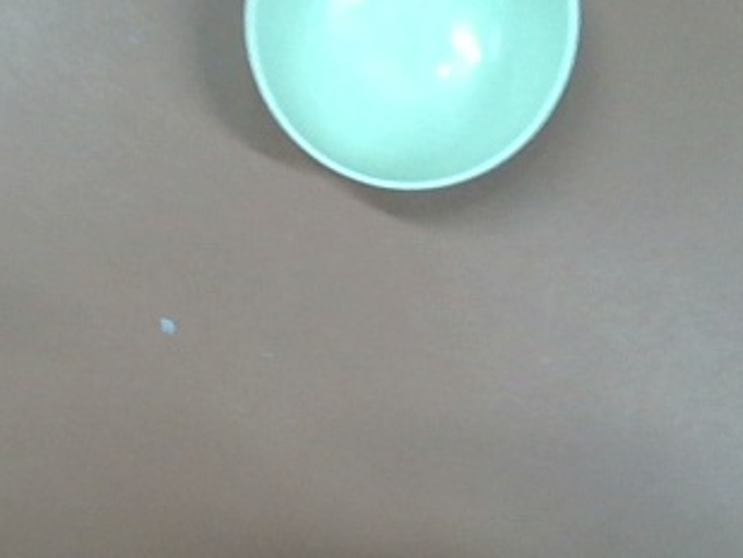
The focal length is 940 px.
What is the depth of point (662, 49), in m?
0.430
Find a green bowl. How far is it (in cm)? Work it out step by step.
Location: (412, 3)
Opposite edges: (246, 18), (578, 18)
Span in the image = 578 - 246 = 332 px
Physical span: about 13.4 cm
Distance = focal length * physical span / span in the image = 940 * 13.4 / 332 = 37.9 cm
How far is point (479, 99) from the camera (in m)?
0.410
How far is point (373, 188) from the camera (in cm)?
44.0
